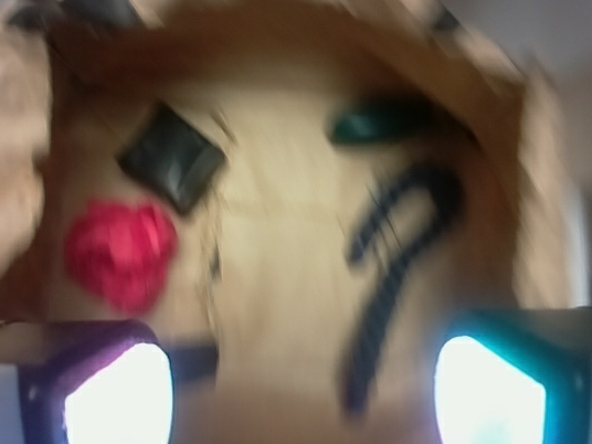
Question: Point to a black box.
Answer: (x=175, y=156)

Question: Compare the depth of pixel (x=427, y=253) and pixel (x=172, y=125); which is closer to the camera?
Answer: Pixel (x=172, y=125)

